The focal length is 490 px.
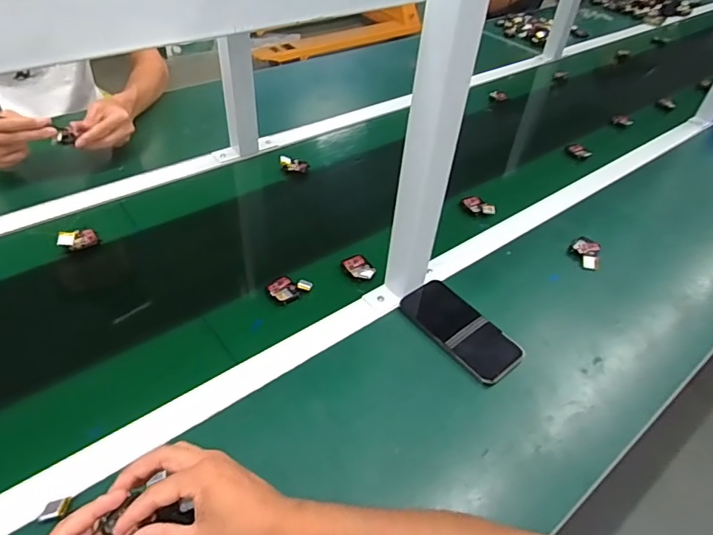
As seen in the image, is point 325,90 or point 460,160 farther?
point 460,160

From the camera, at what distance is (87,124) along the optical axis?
2.595 feet

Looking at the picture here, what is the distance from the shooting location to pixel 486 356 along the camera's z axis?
0.583 metres

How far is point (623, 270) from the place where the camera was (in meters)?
0.681

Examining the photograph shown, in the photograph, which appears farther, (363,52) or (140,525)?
(363,52)

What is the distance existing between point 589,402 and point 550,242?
0.260 meters

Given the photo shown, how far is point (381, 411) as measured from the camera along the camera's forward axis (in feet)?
1.746

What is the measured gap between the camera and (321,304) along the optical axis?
2.130ft

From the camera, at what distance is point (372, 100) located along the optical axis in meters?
1.133

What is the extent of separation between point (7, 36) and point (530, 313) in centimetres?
64.5

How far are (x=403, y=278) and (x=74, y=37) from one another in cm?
43.6

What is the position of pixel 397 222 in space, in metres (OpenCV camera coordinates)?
(0.049, -0.055, 0.583)

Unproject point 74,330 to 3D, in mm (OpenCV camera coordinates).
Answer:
(-661, 148, 1142)

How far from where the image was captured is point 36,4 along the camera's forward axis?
259mm

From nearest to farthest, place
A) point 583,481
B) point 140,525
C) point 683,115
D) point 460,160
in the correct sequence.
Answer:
point 140,525 → point 583,481 → point 683,115 → point 460,160

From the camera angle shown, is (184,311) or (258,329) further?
(184,311)

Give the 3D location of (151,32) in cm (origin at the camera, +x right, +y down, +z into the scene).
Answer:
(-13.0, -15.0, 30.9)

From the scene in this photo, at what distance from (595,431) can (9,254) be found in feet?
2.841

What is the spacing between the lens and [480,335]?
0.613 meters

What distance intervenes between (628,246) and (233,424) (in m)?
0.609

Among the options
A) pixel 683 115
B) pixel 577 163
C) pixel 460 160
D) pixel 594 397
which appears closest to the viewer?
pixel 594 397

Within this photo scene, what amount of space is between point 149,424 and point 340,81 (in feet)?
2.891

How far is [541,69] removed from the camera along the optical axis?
1.276 m
